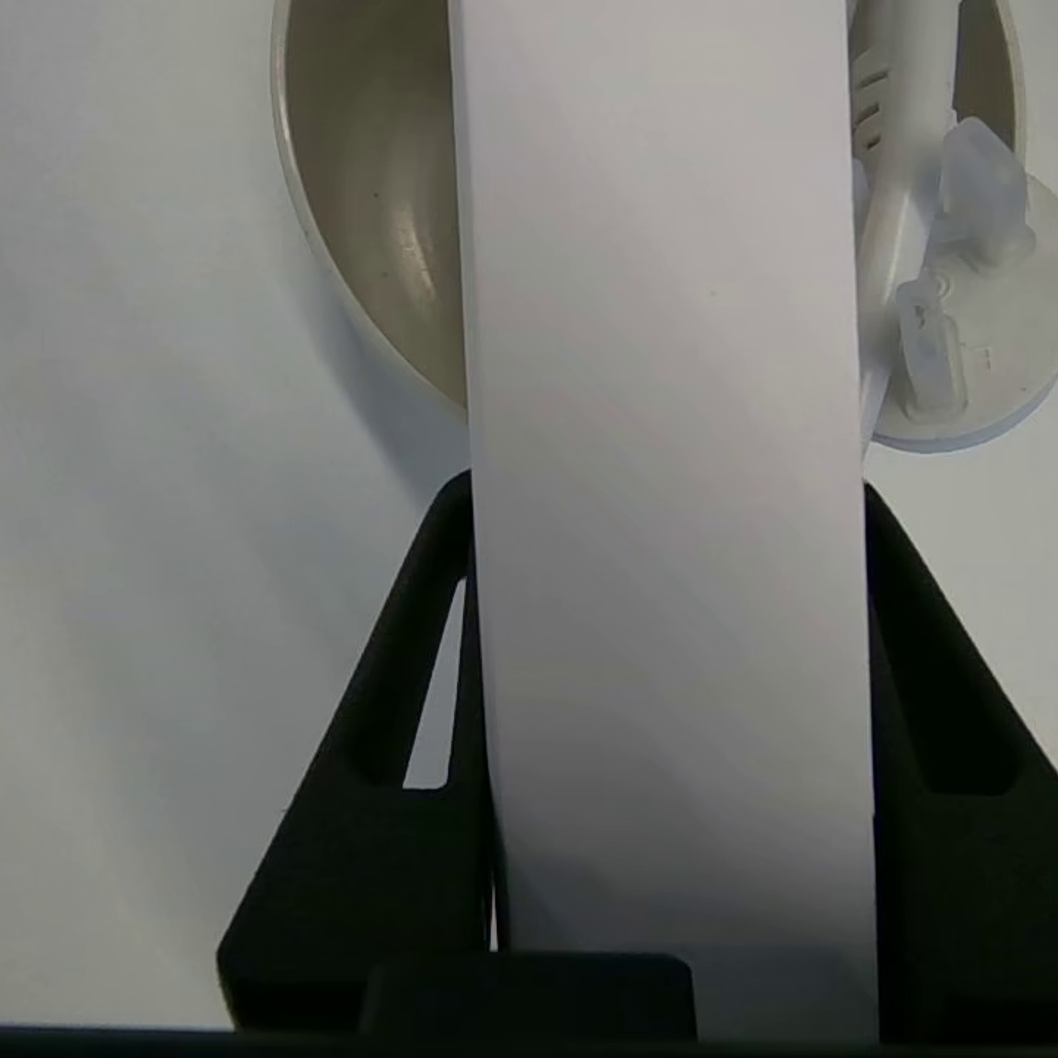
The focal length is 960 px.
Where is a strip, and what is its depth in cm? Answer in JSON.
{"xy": [666, 368], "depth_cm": 7.9}
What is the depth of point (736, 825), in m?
0.081
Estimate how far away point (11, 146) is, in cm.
18.0
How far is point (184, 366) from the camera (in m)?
0.188
